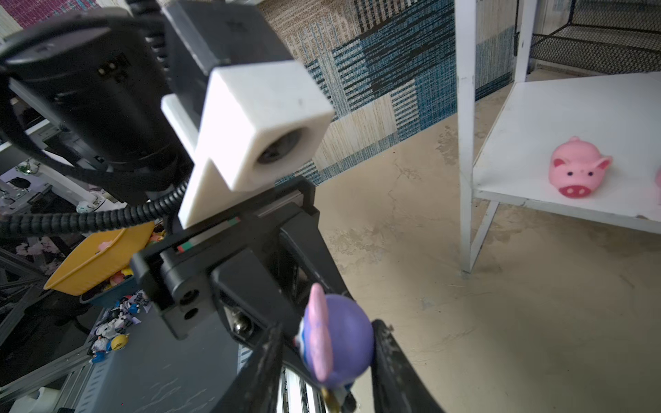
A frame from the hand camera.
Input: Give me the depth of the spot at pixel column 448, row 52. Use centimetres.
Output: It's 58.1 cm away.
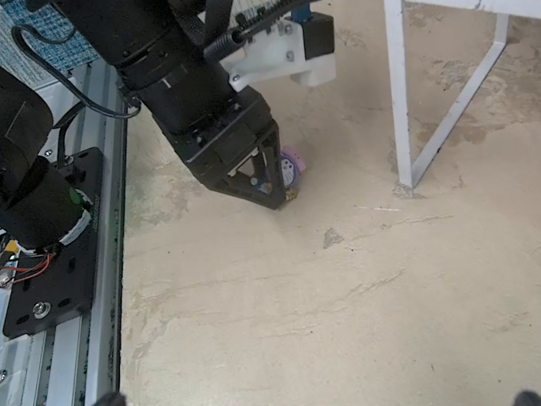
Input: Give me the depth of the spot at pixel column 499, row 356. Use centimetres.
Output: It's 23.6 cm away.
